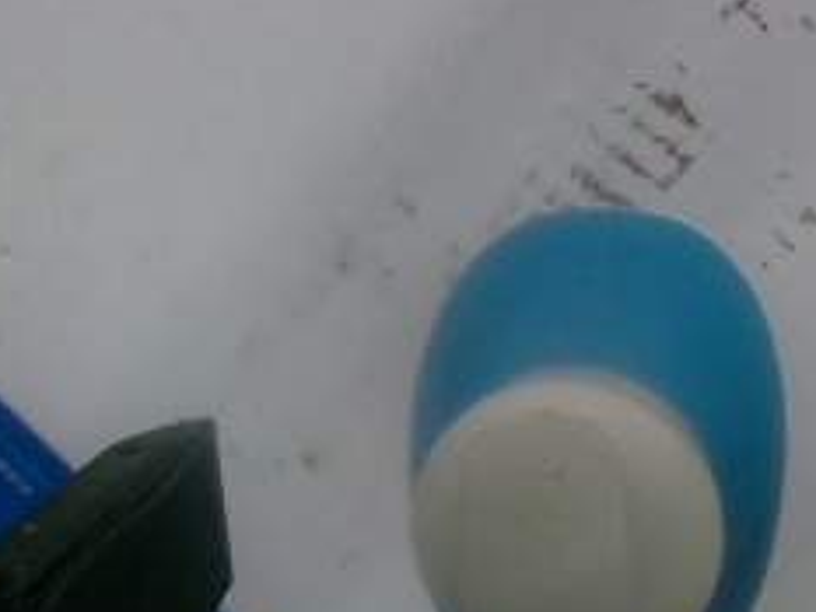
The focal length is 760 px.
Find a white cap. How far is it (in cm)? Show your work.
Location: (555, 522)
Endpoints: (411, 526), (723, 526)
Apparent size = 723 - 411 = 312 px
Physical size ≈ 3.1 cm
Depth = focal length × physical size / apparent size = 760 × 3.1 / 312 = 7.6 cm
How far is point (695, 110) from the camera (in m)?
0.24
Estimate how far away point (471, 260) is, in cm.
26.6
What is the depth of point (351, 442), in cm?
28.9
